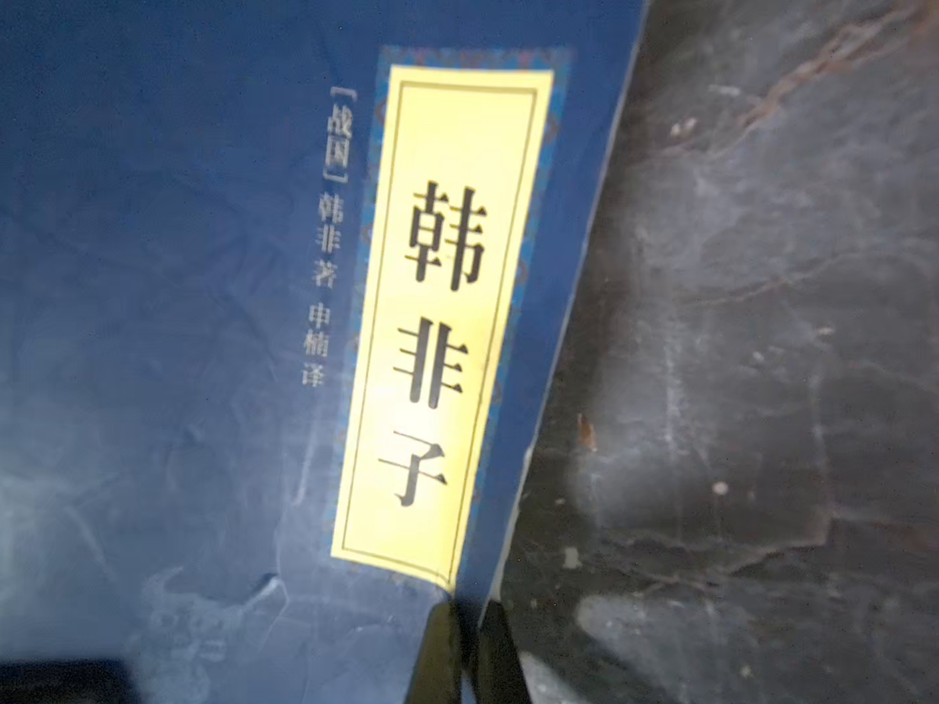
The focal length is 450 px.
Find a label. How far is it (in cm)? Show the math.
Pixel: (436, 310)
Edges: (378, 566), (473, 71)
Apparent size = √((473 - 378)² + (566 - 71)²) = 504 px
Actual size ≈ 9.3 cm
Depth = focal length · actual size / apparent size = 450 · 9.3 / 504 = 8.3 cm
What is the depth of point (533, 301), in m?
0.082
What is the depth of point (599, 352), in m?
0.086
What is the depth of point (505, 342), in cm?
8.4
